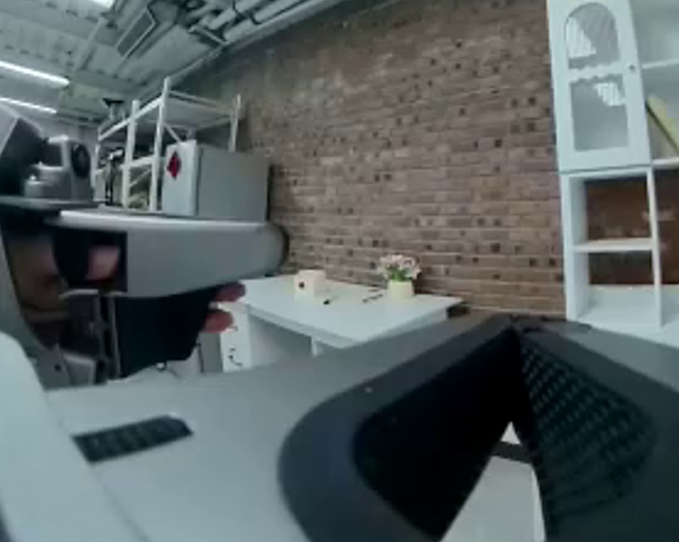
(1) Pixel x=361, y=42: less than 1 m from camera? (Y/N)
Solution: N.
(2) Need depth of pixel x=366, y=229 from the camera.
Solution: 2.12 m.
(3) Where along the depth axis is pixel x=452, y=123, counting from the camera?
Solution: 1.61 m.
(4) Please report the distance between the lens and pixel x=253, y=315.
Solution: 1.99 m.
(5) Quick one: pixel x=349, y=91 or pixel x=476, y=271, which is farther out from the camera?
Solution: Pixel x=349, y=91.
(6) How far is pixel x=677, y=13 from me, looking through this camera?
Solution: 0.70 m.
